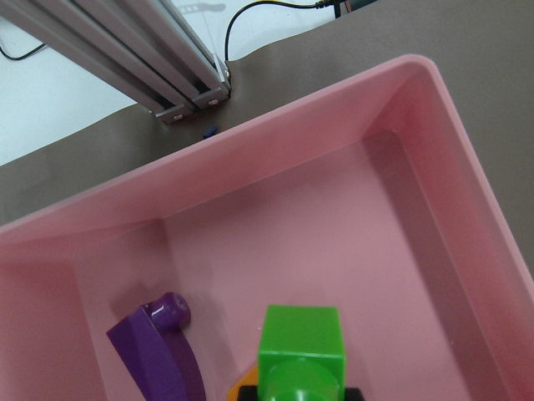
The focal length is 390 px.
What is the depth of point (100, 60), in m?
0.24
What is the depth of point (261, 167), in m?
0.29
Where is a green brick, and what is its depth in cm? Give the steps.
Position in the image: (300, 346)
Opposite edges: (258, 352), (345, 354)
Size in pixels = sqrt((345 - 258)^2 + (354 - 352)^2) = 87 px
Real size ≈ 3.0 cm
Depth = focal length * real size / size in pixels = 390 * 3.0 / 87 = 13.4 cm
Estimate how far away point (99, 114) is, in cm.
48.5
